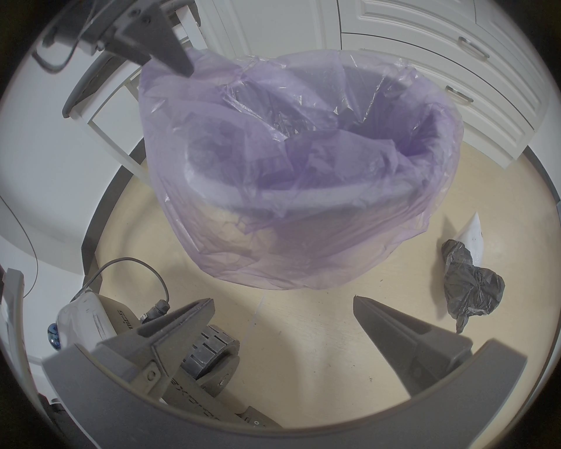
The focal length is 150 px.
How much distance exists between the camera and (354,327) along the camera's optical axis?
21.5 cm

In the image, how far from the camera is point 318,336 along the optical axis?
0.729 feet

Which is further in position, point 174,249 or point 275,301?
point 174,249

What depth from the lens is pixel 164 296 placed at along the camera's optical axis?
1.029ft

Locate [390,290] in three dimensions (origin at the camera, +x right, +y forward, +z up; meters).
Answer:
(0.199, 0.223, -0.118)

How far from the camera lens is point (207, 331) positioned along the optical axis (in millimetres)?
192

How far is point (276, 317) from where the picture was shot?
25.0 centimetres

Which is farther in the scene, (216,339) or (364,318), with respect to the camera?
(216,339)

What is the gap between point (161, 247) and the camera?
14.80 inches

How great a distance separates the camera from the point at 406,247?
0.243m

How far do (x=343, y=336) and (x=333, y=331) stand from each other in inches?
0.74

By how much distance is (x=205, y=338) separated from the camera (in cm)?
17.4

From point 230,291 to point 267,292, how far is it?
0.078 m

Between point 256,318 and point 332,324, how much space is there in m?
0.140

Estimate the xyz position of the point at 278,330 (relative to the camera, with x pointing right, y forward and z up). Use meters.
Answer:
(-0.004, 0.240, -0.190)

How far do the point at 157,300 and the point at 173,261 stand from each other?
0.395 ft

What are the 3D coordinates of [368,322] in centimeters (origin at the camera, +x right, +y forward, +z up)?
(5.1, 7.1, -5.7)

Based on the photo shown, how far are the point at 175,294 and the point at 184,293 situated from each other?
0.031 meters

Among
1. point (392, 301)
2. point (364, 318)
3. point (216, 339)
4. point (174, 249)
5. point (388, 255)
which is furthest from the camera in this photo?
point (174, 249)

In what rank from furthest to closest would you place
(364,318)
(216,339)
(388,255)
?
1. (388,255)
2. (216,339)
3. (364,318)

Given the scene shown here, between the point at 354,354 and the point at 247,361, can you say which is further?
the point at 247,361

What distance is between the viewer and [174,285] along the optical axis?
1.047 feet

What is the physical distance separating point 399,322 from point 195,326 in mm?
97
